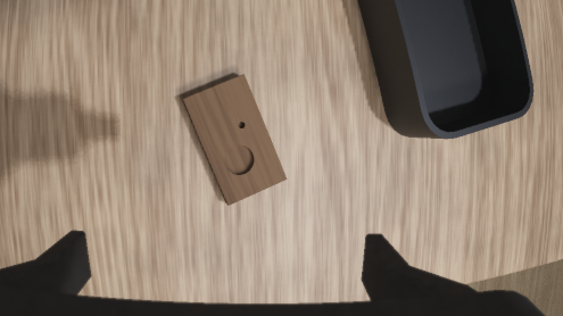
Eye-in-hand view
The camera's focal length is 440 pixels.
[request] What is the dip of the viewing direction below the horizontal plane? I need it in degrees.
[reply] About 75 degrees.
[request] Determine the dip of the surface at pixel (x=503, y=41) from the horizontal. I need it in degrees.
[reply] About 90 degrees.
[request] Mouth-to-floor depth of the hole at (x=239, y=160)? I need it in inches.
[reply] About 0.2 in.
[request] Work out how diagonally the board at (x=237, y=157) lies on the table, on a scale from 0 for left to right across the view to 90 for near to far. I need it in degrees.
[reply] About 68 degrees.
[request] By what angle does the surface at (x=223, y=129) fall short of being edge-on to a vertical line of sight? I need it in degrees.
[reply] About 90 degrees.
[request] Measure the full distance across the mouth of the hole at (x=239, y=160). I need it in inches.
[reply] About 0.9 in.
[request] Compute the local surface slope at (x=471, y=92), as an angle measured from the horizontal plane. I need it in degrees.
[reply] About 0 degrees.
